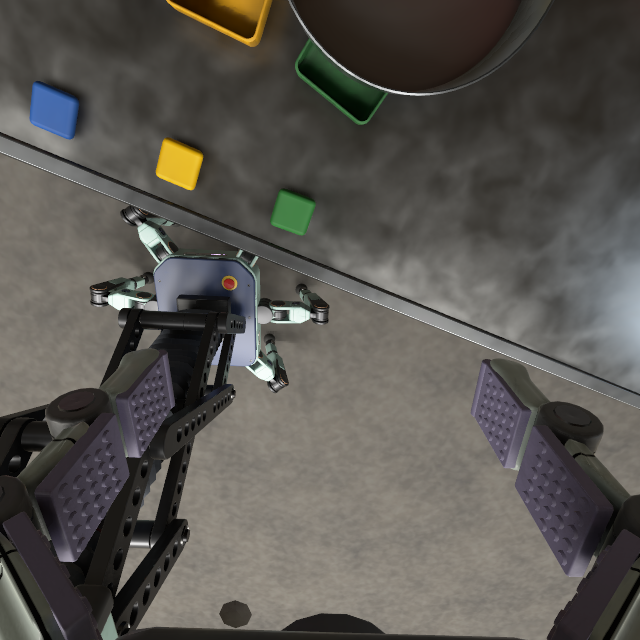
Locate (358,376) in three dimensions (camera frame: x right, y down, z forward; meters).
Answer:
(0.165, 0.243, 1.691)

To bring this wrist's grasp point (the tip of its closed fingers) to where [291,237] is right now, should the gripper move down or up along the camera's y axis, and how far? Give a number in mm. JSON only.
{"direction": "up", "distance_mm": 133}

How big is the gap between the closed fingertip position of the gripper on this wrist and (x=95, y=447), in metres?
0.071

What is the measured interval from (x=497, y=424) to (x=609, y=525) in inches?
1.51

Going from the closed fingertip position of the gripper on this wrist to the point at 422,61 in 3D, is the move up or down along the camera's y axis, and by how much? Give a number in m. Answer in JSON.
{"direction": "up", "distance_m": 0.294}

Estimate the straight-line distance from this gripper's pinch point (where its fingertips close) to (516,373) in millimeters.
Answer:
62

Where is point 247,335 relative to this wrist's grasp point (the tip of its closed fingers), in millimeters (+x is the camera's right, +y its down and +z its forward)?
(-237, 29, 1139)

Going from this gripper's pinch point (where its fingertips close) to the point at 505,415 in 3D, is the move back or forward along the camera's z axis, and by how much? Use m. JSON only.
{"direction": "back", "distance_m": 0.022}

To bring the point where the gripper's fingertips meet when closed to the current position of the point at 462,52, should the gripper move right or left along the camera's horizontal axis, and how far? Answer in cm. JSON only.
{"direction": "right", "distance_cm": 14.9}

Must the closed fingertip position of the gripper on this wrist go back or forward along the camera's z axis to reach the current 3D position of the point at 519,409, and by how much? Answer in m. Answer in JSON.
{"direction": "back", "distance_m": 0.029}

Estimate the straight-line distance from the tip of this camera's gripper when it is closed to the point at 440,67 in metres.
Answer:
0.422

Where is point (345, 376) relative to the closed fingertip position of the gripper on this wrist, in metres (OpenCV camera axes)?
(0.108, 0.222, 1.553)

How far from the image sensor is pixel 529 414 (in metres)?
0.109

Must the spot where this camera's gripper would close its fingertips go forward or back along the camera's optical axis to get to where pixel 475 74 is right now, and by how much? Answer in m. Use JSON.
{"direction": "forward", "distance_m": 0.259}

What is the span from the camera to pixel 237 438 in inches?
72.35

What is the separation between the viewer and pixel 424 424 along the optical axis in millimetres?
1801

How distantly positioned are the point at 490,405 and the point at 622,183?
1.770 ft

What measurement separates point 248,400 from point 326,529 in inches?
35.89

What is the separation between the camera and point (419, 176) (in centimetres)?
49.9

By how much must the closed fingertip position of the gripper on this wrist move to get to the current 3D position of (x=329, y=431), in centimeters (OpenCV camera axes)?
(4.3, 49.4, 168.1)
